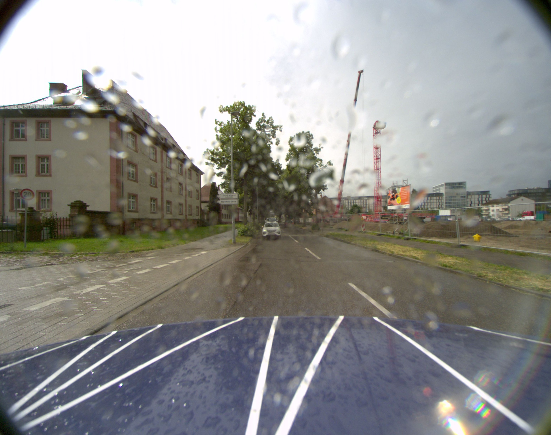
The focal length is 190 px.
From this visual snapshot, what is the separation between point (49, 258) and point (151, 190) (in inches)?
657

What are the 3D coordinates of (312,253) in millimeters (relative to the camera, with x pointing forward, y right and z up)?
(9515, 1764, -1656)

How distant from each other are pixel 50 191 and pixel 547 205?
1276 inches

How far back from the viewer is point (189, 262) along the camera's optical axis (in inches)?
297

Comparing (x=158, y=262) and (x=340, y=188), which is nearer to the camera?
(x=158, y=262)

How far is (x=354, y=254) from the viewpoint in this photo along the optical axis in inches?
374

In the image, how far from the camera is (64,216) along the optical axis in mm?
18143

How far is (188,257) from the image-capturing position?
8.84 meters

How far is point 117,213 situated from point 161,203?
7613 mm

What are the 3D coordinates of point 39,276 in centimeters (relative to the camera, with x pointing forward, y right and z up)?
(604, -739, -178)

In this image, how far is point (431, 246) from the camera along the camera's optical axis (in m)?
10.8

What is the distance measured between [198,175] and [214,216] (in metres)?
13.1

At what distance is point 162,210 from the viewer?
85.9 ft

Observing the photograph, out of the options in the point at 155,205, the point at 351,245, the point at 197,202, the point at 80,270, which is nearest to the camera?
the point at 80,270

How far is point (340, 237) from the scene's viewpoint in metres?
16.3

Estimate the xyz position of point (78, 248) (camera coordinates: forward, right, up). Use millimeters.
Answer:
(10560, -10825, -1562)

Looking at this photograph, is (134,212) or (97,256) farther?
(134,212)

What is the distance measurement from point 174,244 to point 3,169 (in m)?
20.4

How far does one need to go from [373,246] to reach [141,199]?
23749 millimetres

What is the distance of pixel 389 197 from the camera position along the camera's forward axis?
63.6 feet

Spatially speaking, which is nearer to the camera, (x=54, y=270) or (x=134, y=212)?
(x=54, y=270)

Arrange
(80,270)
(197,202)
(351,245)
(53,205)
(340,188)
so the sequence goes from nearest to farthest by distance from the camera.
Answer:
(80,270), (351,245), (53,205), (197,202), (340,188)

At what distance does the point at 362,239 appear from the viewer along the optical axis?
1438cm
